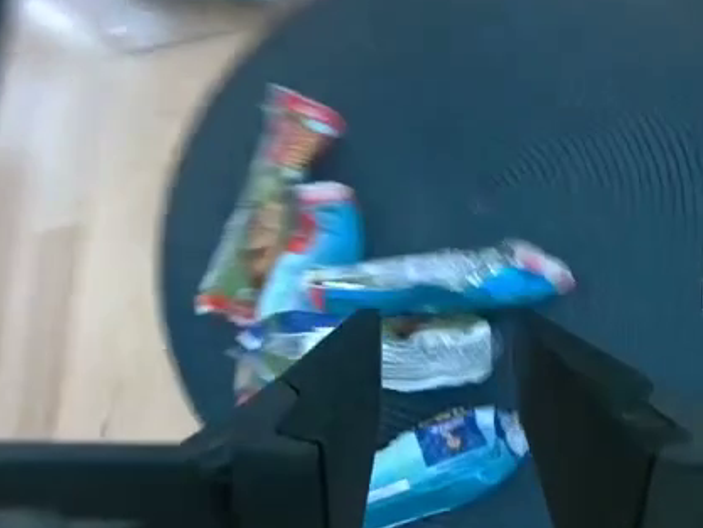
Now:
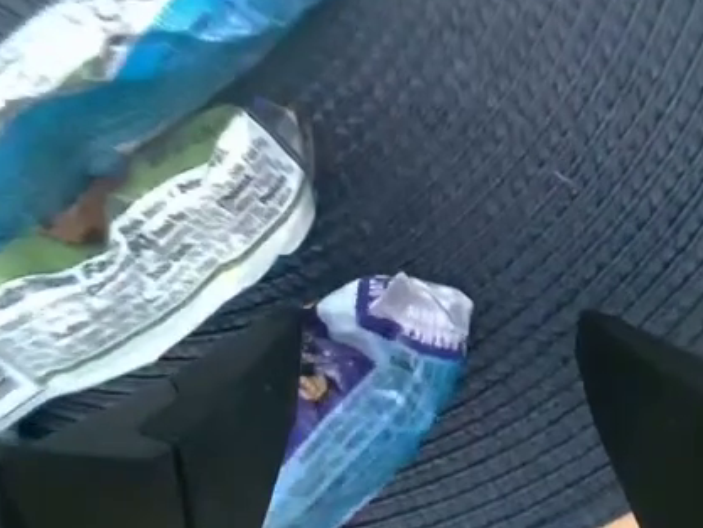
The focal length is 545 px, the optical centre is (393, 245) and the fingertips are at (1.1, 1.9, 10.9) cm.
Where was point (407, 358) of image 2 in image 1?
[500, 449]
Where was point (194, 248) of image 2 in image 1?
[440, 362]
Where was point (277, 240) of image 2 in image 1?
[471, 373]
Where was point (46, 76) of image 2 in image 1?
[434, 279]
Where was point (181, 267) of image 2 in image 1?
[431, 364]
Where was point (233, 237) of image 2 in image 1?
[456, 364]
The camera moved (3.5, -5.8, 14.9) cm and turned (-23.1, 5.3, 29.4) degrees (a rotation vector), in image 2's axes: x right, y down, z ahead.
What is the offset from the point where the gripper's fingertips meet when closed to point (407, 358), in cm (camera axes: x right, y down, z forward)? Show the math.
In image 1: (500, 449)
Lens distortion: small
With the camera's turn undone = (500, 449) rotated by (23.1, -5.3, -29.4) degrees = (473, 167)
Parallax in y = 167 - 358 = -191 px
Pixels from centre = 167 - 245 = -78 px
Depth = (focal length * move down - pixels from centre * move ahead) / parallax = (545 * (-5.8) - (-78) * 14.9) / (-191) = (-3161 - (-1162.2)) / (-191) = -1998.8 / (-191) = 10.5 cm
Right of the camera = (x - centre x) * depth / focal length = (407 - 393) * 10.5 / 545 = 0.3 cm
Down from the camera = (y - centre y) * depth / focal length = (358 - 245) * 10.5 / 545 = 2.2 cm
From the fingertips = (right, down, depth) - fingertips = (0.3, 2.2, 10.5) - (1.1, 1.9, 10.9) = (-0.8, 0.3, -0.4) cm
Is that point where the fingertips would close? yes
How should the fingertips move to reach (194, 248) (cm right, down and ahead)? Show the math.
In image 1: (440, 362)
Lens distortion: small
With the camera's turn undone = (440, 362) rotated by (23.1, -5.3, -29.4) degrees = (386, 123)
Parallax in x = 386 - 194 = 192 px
Pixels from centre = 386 - 393 = -7 px
Depth = (focal length * move right - pixels from centre * move ahead) / parallax = (545 * 3.5 - (-7) * 14.9) / 192 = (1907.5 - (-104.3)) / 192 = 2011.8 / 192 = 10.5 cm
Right of the camera = (x - centre x) * depth / focal length = (194 - 393) * 10.5 / 545 = -3.8 cm
Down from the camera = (y - centre y) * depth / focal length = (248 - 245) * 10.5 / 545 = 0.1 cm
From the fingertips = (right, down, depth) - fingertips = (-3.8, 0.1, 10.5) - (1.1, 1.9, 10.9) = (-4.9, -1.8, -0.4) cm
Is that point where the fingertips would close? no
